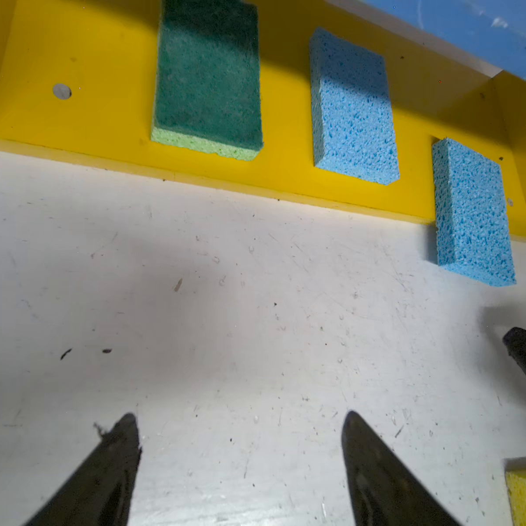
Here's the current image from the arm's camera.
1. Imagine someone sliding the blue sponge at pixel [473, 227] over to the green sponge at pixel [207, 106]. Right or left, in the image?
left
2. As seen in the frame, should the blue sponge at pixel [473, 227] be carried up or down to reach the green sponge at pixel [207, 106]?
up
3. Determine whether a 0.4 meters forward translation of the gripper leaves the fingertips short of the point level with the blue sponge at pixel [473, 227]. Answer yes or no.
no
